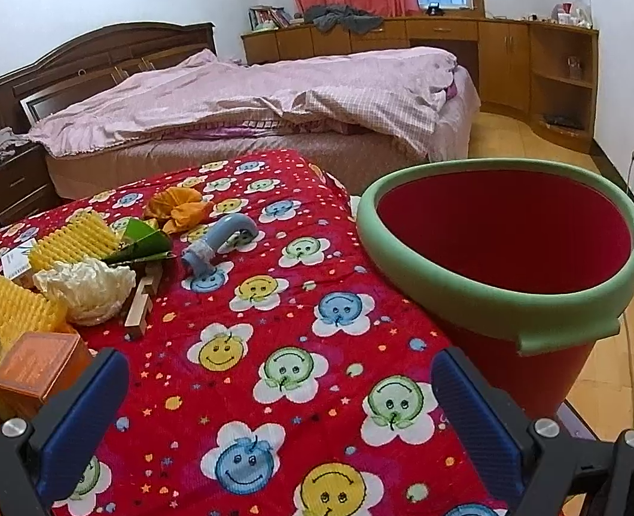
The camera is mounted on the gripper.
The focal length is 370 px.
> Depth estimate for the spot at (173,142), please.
43.3 inches
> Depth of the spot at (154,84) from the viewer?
77.5 inches
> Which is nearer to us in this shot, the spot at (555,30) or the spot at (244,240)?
the spot at (244,240)
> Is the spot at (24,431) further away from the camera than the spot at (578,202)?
nope
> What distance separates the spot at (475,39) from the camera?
92.9 inches
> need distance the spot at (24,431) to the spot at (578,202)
16.2 inches
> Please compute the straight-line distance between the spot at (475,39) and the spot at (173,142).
100.5 inches
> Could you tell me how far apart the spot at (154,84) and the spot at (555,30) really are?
106.7 inches
